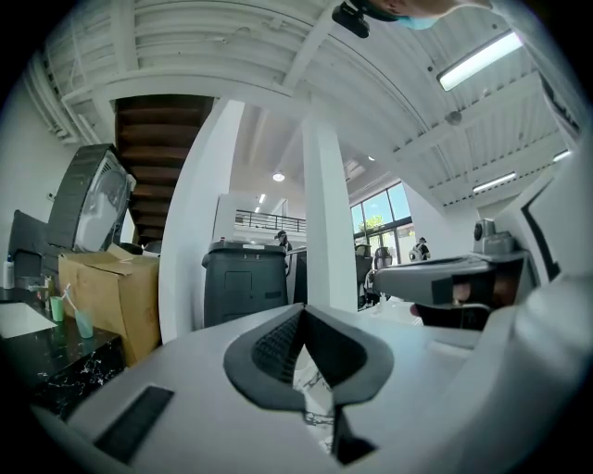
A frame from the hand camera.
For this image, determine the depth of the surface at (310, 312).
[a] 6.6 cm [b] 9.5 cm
[b] 9.5 cm
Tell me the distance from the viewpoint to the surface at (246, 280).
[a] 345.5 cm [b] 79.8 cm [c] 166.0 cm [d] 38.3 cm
[b] 79.8 cm
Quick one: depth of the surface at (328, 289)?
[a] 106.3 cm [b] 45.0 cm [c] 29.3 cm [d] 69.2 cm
[d] 69.2 cm
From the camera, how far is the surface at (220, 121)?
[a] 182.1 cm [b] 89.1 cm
[b] 89.1 cm
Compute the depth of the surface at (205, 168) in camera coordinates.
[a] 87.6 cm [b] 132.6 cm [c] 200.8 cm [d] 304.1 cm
[a] 87.6 cm
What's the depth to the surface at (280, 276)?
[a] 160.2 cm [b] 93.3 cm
[b] 93.3 cm
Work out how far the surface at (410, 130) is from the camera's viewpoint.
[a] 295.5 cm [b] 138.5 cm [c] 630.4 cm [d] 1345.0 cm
[b] 138.5 cm
